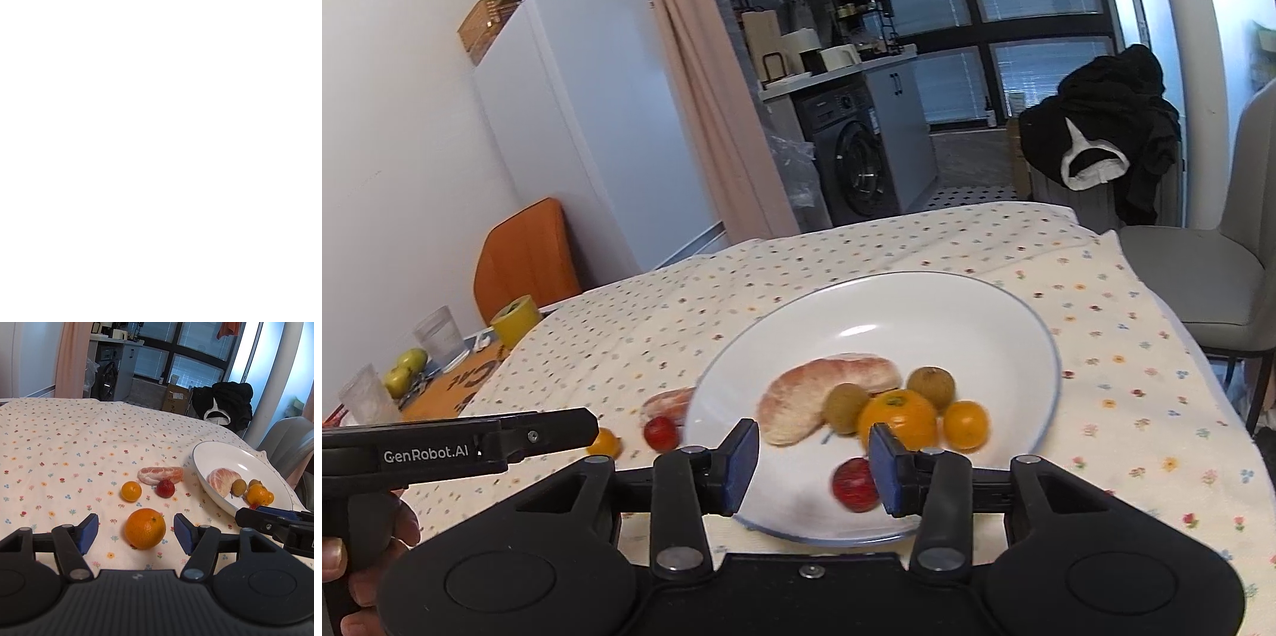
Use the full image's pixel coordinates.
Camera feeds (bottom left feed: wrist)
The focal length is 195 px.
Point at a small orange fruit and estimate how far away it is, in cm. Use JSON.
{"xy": [131, 491], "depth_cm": 23.3}
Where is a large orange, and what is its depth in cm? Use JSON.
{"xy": [145, 528], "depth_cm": 17.6}
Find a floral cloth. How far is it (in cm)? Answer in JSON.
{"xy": [47, 453], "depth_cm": 27.6}
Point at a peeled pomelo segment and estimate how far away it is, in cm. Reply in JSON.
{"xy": [160, 475], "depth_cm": 26.8}
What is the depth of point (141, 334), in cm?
229.5
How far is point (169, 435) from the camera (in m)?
0.419
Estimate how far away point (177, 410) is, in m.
2.408
